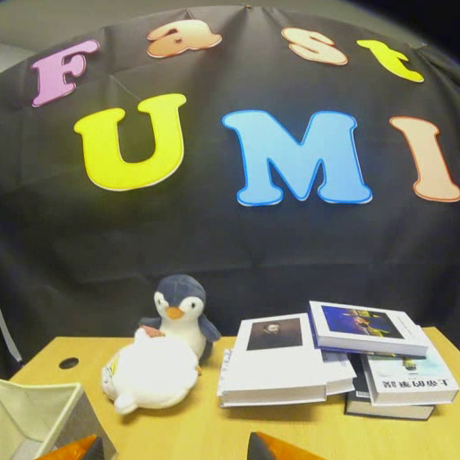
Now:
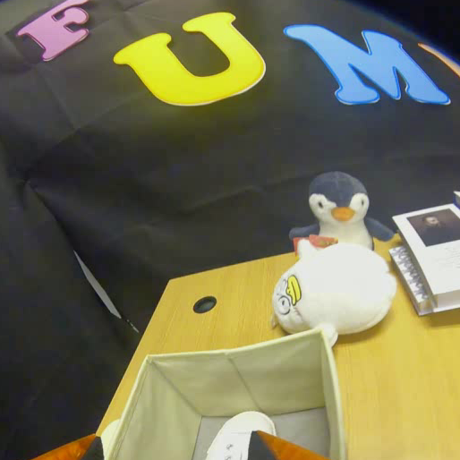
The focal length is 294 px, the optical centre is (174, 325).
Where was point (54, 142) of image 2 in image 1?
[8, 191]
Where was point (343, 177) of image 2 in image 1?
[184, 281]
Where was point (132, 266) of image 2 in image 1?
[31, 317]
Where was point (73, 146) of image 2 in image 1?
[20, 200]
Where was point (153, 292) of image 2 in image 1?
[41, 343]
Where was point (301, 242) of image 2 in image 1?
[139, 330]
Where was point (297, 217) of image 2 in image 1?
hidden
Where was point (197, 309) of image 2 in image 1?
[62, 365]
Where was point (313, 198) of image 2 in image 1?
[156, 295]
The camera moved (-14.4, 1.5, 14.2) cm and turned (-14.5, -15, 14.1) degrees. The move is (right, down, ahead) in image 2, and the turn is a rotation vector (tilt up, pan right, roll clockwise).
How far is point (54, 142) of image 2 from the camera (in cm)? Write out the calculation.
In image 1: (8, 191)
Lens distortion: too large to triangulate
Depth by eye: about 62.9 cm
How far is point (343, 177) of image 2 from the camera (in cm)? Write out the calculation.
In image 1: (184, 281)
Lens distortion: too large to triangulate
Depth by eye: about 35.9 cm
